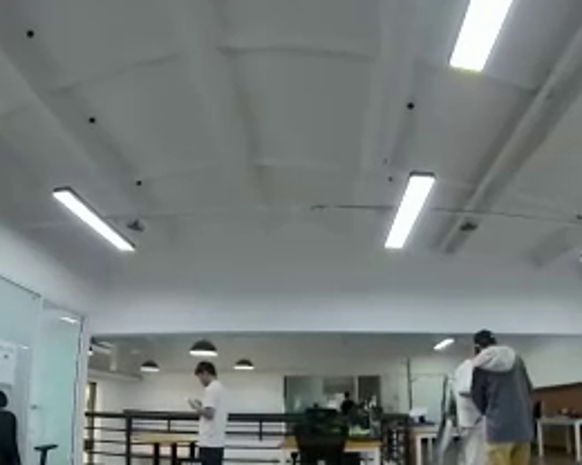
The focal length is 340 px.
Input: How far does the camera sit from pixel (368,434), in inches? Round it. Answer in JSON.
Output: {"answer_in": 105}
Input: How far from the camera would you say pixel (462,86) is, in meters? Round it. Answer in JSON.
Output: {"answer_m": 2.67}
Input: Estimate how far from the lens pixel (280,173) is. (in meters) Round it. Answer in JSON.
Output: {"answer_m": 3.98}
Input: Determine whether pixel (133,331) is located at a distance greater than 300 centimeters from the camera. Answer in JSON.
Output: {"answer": true}
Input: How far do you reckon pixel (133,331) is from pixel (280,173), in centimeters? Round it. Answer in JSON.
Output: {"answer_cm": 287}
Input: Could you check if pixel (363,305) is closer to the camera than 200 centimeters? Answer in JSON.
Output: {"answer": false}
